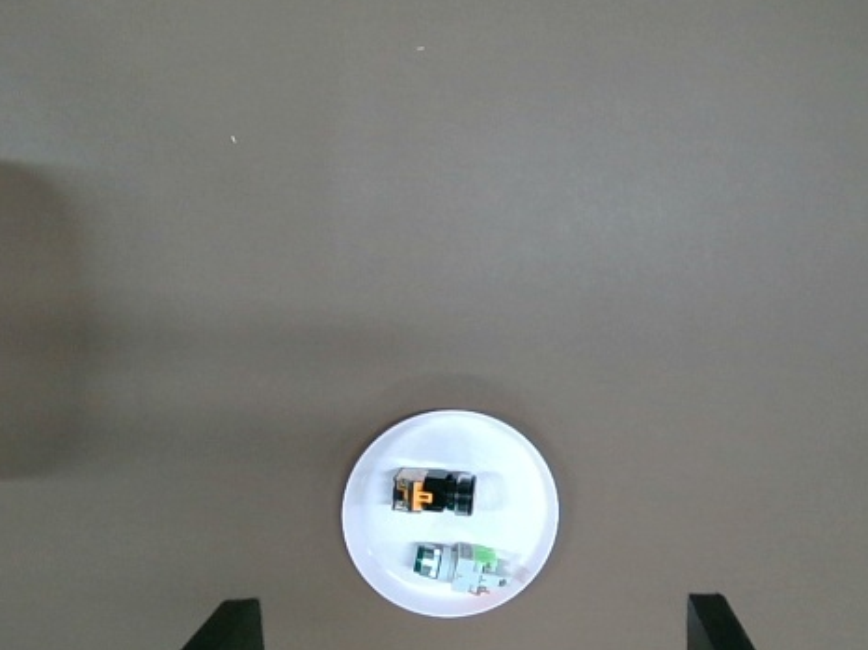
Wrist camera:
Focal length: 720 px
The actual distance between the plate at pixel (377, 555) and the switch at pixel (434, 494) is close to 85 millimetres.
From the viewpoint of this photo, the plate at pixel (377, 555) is 619 millimetres away.
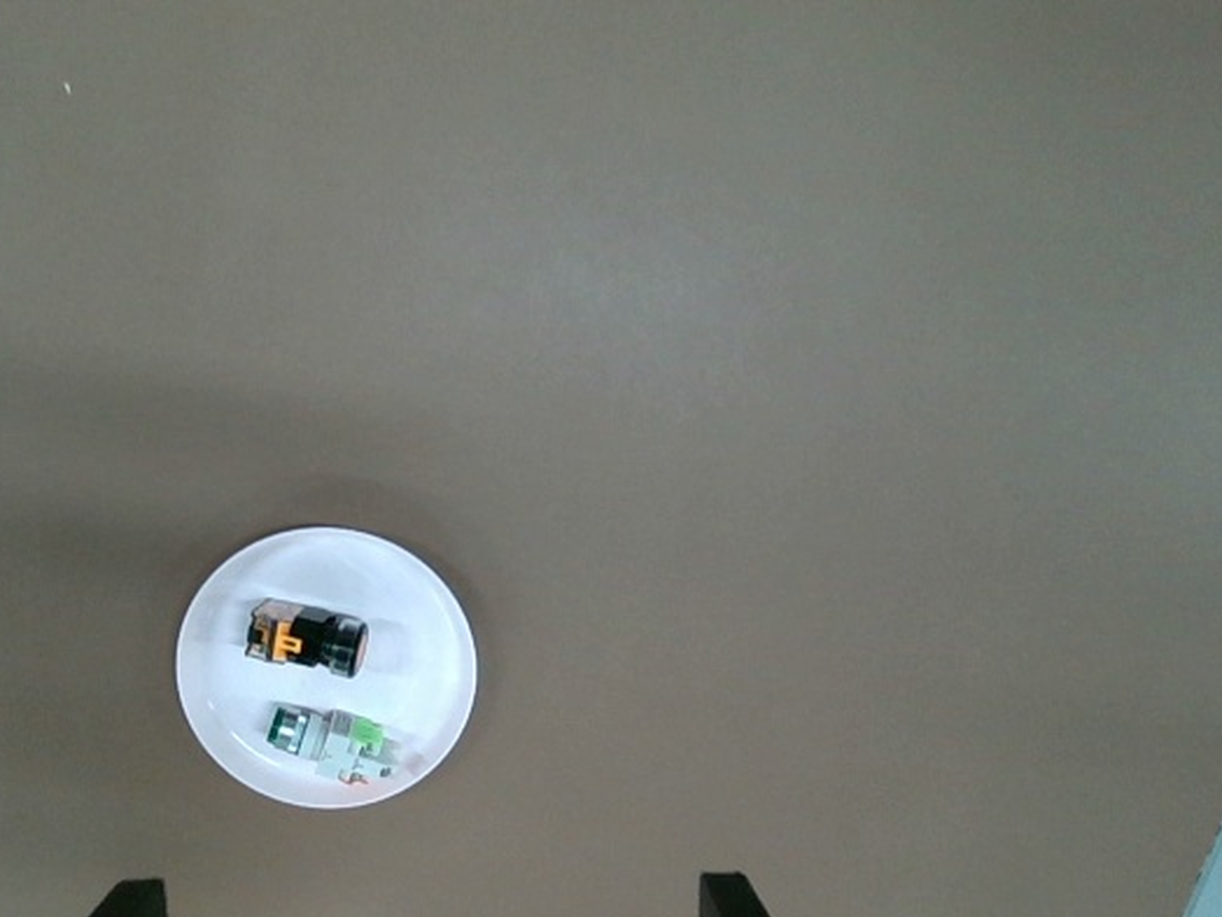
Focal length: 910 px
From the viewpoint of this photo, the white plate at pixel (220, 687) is 563 millimetres away.
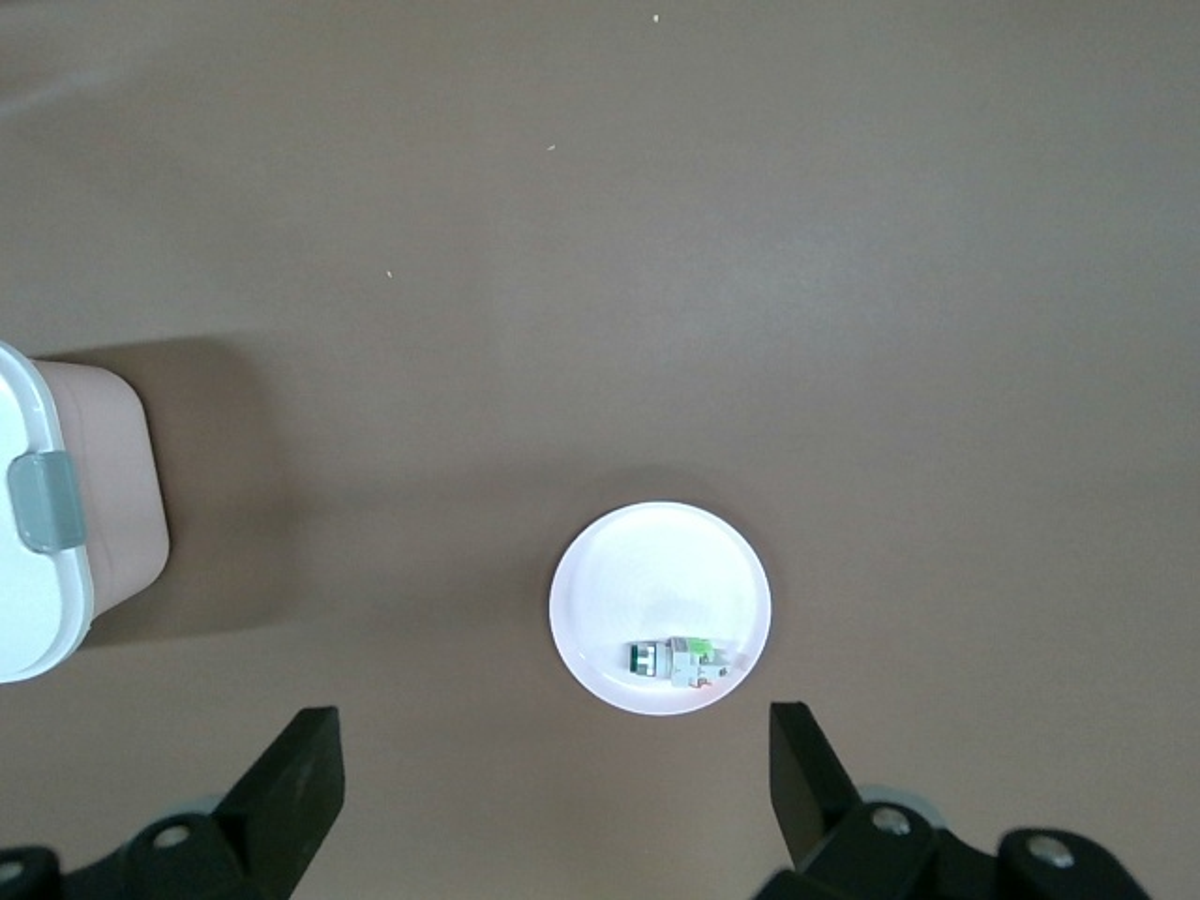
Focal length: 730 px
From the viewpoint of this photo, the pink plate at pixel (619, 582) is 613 millimetres away.
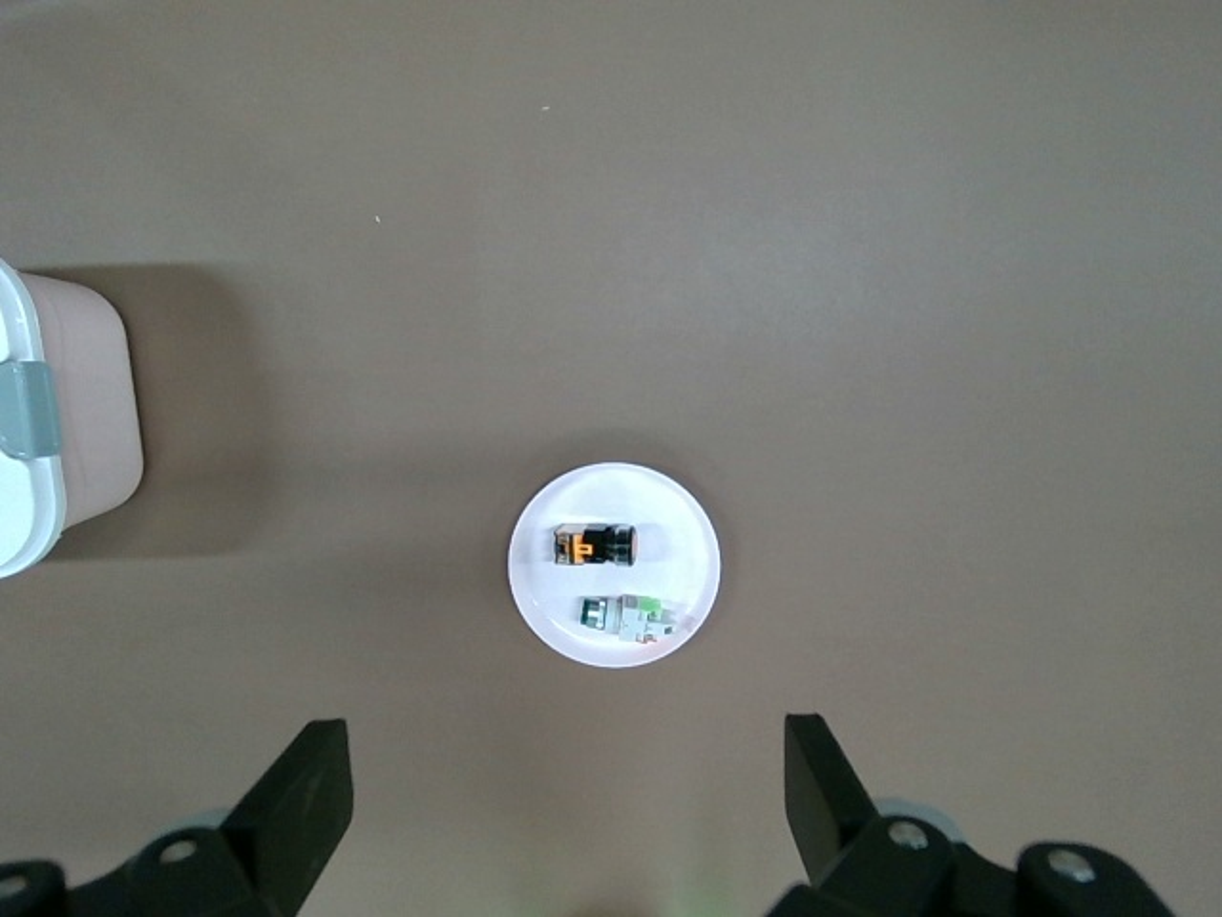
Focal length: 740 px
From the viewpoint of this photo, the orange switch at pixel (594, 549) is 620 millimetres away.
